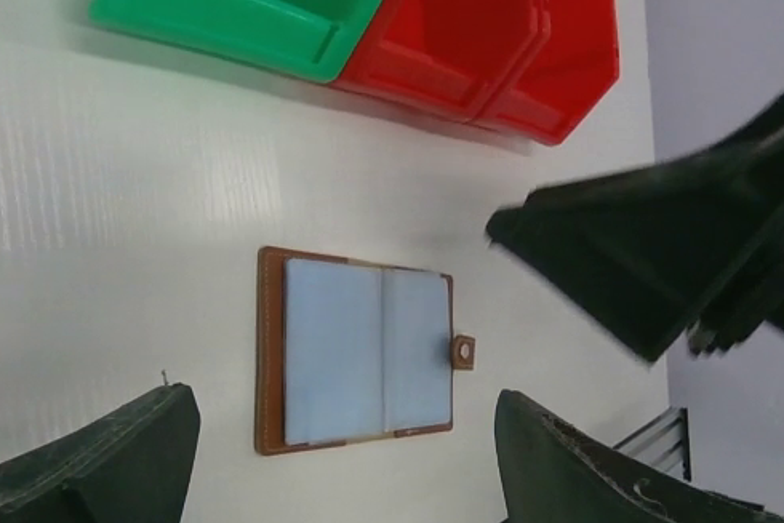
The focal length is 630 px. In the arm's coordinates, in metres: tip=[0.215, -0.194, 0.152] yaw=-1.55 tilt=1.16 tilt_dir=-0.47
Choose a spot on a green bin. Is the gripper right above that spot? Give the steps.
Green bin: pixel (277, 3)
Spot straight below the gripper: (95, 380)
Error right in the image ≈ 0.049 m
Error up in the image ≈ 0.156 m
Image right, in the arm's axes = (cos(yaw), sin(yaw)) = (cos(-1.55), sin(-1.55)) = (0.021, -1.000)
Image up, in the arm's axes = (-sin(yaw), cos(yaw)) = (1.000, 0.021)
Move = error right × image right + error up × image up = 0.049 × (0.021, -1.000) + 0.156 × (1.000, 0.021) = (0.157, -0.046) m
Target = tip + move = (0.215, -0.194) + (0.157, -0.046) = (0.372, -0.240) m
Length of the move = √(0.157² + (-0.046)²) = 0.164 m
Lined up (within 0.02 m)? 0.164 ≥ 0.02, so no
